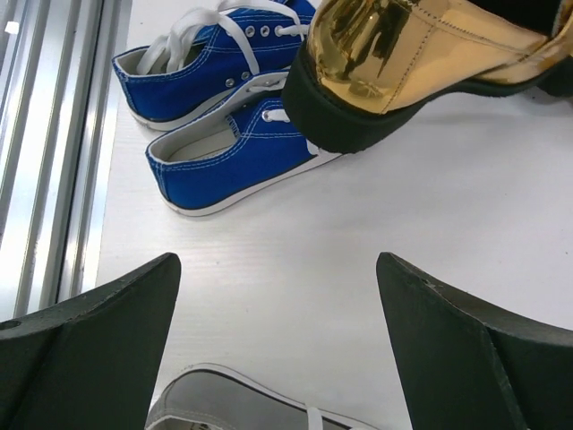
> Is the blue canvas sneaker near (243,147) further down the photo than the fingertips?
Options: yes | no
no
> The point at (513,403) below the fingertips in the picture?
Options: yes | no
yes
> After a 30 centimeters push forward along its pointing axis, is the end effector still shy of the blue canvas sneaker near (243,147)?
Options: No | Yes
No
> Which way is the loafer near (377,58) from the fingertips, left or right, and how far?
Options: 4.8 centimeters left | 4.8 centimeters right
4.8 centimeters right
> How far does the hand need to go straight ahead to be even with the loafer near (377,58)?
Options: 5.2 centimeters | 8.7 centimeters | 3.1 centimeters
8.7 centimeters
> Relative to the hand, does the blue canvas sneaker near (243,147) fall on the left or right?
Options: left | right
left
